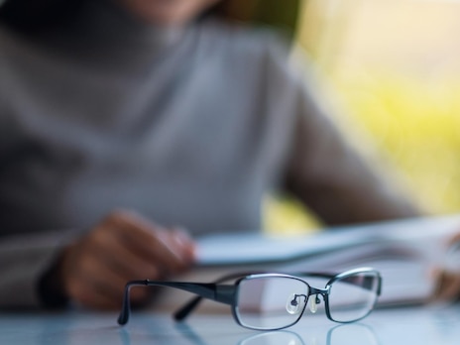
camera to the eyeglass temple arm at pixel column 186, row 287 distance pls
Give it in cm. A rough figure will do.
76 cm

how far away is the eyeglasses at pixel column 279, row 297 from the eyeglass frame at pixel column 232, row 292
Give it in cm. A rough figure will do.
9 cm

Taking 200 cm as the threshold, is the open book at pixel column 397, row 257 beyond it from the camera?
No

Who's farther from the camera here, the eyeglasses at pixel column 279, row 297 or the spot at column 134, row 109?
The spot at column 134, row 109

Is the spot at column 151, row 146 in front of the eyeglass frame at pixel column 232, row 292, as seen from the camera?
No

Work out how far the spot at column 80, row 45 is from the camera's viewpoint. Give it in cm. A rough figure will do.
137 cm

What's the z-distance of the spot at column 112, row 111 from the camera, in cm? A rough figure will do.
134 cm

